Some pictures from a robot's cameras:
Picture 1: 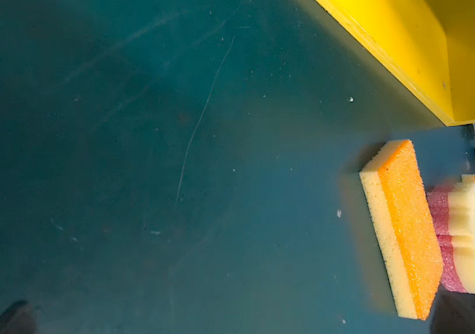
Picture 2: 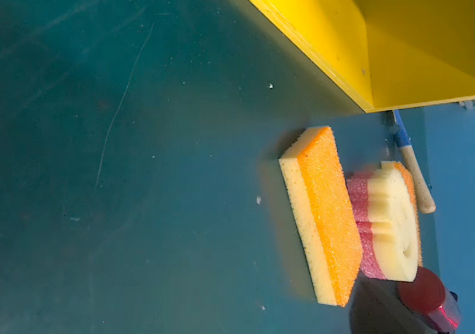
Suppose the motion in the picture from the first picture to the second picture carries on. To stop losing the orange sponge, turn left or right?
Left

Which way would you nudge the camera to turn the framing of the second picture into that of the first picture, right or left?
Left

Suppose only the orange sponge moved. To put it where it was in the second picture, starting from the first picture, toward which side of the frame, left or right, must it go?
Left

